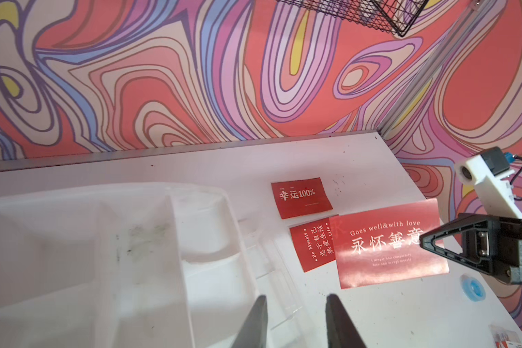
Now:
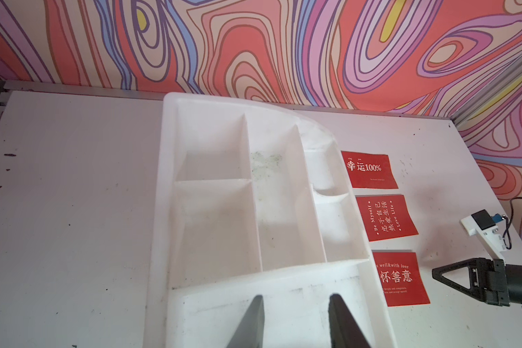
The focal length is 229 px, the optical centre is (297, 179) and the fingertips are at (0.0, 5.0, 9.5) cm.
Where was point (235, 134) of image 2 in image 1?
[93, 221]
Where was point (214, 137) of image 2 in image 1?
[71, 228]
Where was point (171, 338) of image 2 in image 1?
out of view
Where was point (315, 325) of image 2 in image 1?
out of view
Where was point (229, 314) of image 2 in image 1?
out of view
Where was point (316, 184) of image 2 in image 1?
[205, 249]
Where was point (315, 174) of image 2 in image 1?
[208, 235]
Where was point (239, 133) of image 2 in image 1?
[96, 220]
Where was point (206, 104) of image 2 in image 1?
[38, 202]
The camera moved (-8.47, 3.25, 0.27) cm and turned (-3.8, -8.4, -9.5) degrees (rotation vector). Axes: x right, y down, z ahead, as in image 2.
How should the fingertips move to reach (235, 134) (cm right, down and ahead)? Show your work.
In image 1: (93, 221)
Lens distortion: small
Corrected for the turn = (93, 221) rotated by (3.8, 8.4, 9.5) degrees = (145, 174)
Shift in x = 145 - 235 = -90 px
Pixels from centre = 145 - 297 = -152 px
Depth = (focal length * move right - pixels from centre * move ahead) / shift = (229 * (-8.47) - (-152) * 0.27) / (-90) = (-1939.63 - (-41.04)) / (-90) = -1898.59 / (-90) = 21.1 cm
Right of the camera: about -5.7 cm
Down from the camera: about -3.9 cm
Offset = (right, down, depth) - fingertips = (-5.7, -3.9, 21.1) - (0.0, 5.0, 9.5) = (-5.7, -8.9, 11.6) cm
Would closing now pinch that exact spot? no
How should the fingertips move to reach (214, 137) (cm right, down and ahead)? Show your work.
In image 1: (71, 228)
Lens distortion: small
Corrected for the turn = (71, 228) rotated by (3.8, 8.4, 9.5) degrees = (127, 177)
Shift in x = 127 - 214 = -87 px
Pixels from centre = 127 - 297 = -170 px
Depth = (focal length * move right - pixels from centre * move ahead) / shift = (229 * (-8.47) - (-170) * 0.27) / (-87) = (-1939.63 - (-45.9)) / (-87) = -1893.73 / (-87) = 21.8 cm
Right of the camera: about -7.8 cm
Down from the camera: about -3.7 cm
Offset = (right, down, depth) - fingertips = (-7.8, -3.7, 21.8) - (0.0, 5.0, 9.5) = (-7.8, -8.7, 12.3) cm
Would closing now pinch that exact spot? no
